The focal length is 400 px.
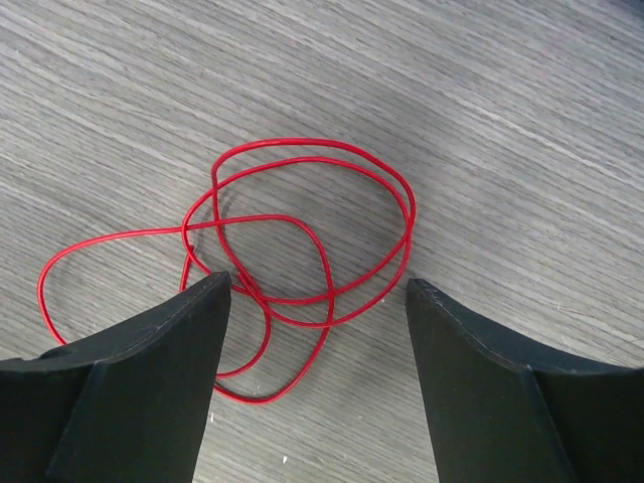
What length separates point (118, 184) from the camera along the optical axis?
153 millimetres

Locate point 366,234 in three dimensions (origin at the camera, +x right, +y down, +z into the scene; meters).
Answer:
(0.016, -0.002, 0.151)

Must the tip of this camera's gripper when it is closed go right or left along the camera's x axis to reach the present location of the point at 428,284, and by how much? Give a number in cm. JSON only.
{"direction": "right", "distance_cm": 3.8}

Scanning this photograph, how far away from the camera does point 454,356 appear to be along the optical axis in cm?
9.7

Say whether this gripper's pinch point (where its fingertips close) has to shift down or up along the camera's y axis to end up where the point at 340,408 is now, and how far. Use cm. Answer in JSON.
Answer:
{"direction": "down", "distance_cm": 4.9}

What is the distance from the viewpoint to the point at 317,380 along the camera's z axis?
0.158 meters

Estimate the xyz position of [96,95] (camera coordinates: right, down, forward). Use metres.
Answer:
(-0.087, -0.056, 0.150)

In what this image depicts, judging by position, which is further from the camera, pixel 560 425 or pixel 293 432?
pixel 293 432

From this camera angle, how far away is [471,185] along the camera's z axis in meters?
0.147

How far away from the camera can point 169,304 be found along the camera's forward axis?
0.364ft

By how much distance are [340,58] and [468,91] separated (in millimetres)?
48

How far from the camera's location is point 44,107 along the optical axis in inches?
5.95

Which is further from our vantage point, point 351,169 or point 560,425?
point 351,169

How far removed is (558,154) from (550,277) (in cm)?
4.6

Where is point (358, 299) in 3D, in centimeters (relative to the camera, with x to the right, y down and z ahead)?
(1.4, 2.3, 15.3)

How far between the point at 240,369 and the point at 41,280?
8.8cm

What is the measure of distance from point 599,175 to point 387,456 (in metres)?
0.136

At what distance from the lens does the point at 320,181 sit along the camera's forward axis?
14.9cm

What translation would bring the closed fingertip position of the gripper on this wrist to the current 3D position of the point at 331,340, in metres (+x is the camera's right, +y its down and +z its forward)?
(0.006, 0.021, 0.006)

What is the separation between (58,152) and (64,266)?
45 mm

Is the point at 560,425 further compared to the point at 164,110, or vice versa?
the point at 164,110

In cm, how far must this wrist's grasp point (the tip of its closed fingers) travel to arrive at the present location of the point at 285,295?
1.4

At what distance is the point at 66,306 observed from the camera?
15.9 cm

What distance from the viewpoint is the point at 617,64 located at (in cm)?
14.0

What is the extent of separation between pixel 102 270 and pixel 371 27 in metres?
0.140
